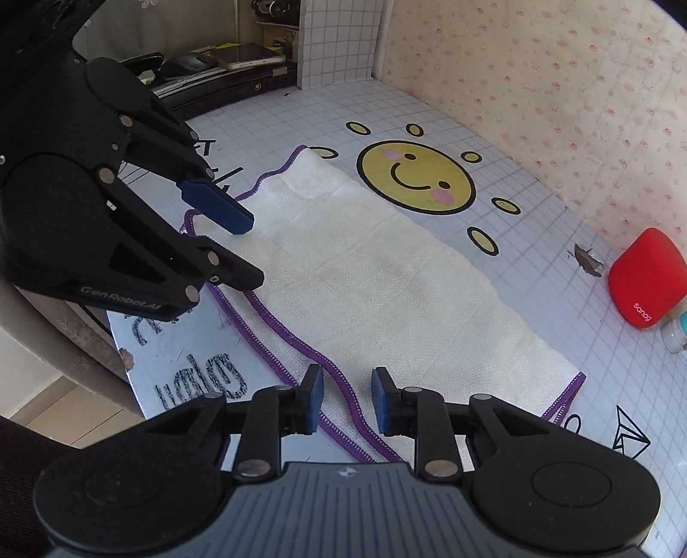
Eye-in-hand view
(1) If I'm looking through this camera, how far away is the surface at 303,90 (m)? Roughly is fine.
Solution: Depth: 0.38m.
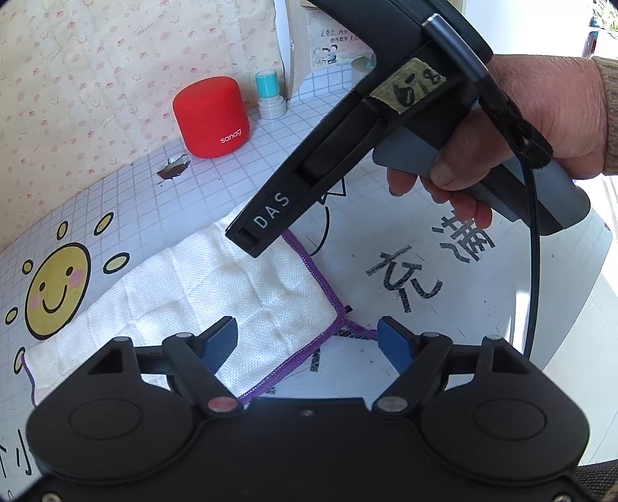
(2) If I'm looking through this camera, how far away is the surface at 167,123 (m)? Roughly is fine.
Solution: Depth: 0.32m.
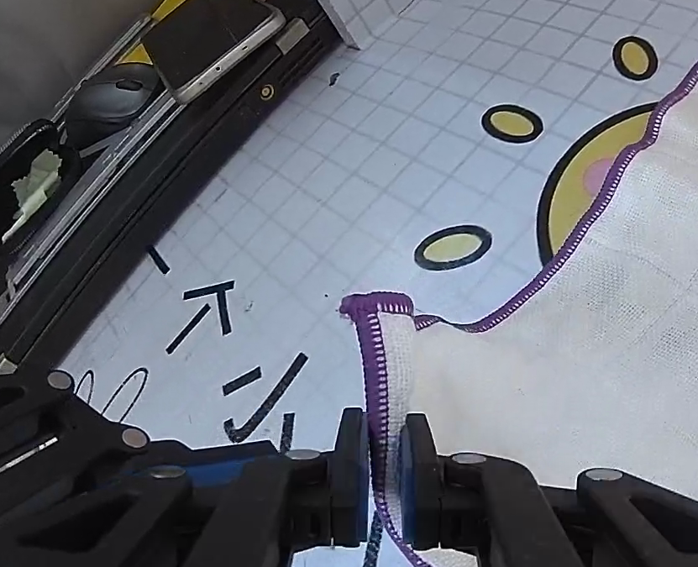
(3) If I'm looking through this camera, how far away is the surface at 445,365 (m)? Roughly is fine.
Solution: Depth: 0.22m.
